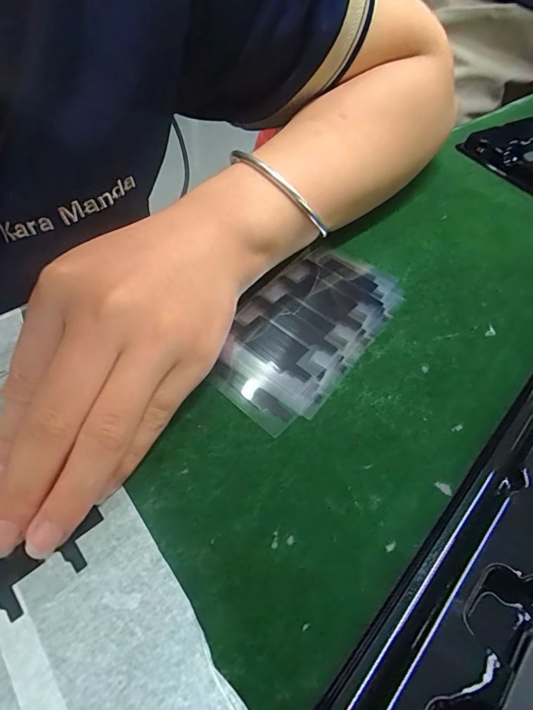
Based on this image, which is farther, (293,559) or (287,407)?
(287,407)

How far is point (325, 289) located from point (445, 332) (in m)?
0.066

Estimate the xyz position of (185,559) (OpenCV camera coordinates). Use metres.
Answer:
(-0.027, 0.070, 0.138)

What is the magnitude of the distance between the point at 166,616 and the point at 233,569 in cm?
2.5

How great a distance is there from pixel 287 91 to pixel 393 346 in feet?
0.507

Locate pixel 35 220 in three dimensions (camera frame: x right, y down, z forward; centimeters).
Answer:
(-11.4, -6.6, 19.8)

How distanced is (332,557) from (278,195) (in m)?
0.156

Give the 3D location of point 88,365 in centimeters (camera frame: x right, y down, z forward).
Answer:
(-5.9, 0.4, 13.3)

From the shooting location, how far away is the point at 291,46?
20.7 centimetres

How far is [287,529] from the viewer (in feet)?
0.477

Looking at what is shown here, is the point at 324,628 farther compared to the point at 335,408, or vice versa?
the point at 335,408

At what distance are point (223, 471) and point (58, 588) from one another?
2.55 inches

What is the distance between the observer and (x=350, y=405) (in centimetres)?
17.7

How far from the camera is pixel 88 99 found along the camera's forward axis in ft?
0.591

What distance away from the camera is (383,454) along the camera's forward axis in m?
0.165

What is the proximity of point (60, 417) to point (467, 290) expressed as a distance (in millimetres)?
222

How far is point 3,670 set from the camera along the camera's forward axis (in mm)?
118

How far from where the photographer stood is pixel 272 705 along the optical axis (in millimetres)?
116

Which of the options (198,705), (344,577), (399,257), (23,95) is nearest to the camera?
(198,705)

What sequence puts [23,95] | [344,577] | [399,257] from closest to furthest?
[344,577], [23,95], [399,257]

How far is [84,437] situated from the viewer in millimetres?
131

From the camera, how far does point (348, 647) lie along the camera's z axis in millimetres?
126

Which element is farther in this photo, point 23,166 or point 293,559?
point 23,166
